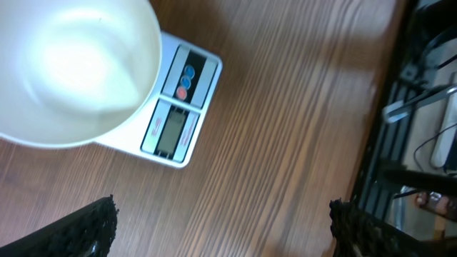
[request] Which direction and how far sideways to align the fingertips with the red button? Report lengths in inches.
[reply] 2.4 in left
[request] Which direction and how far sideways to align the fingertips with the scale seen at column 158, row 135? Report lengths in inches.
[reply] 3.4 in left
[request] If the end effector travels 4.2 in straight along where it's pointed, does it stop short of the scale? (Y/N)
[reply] Y
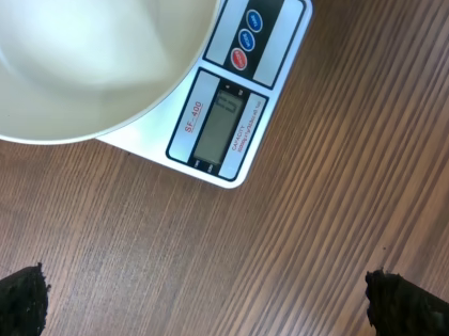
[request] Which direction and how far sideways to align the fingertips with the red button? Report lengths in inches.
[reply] 0.7 in right
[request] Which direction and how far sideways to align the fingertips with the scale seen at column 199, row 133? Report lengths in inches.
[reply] 0.5 in left
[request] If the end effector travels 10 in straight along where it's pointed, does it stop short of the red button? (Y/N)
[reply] N
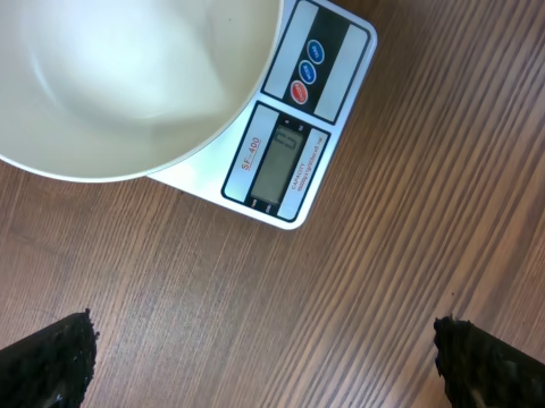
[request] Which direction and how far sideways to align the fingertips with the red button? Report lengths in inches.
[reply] 0.7 in right
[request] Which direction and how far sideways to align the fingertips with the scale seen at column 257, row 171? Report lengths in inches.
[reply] 0.5 in left
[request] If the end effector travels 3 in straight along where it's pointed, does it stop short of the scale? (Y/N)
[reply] Y
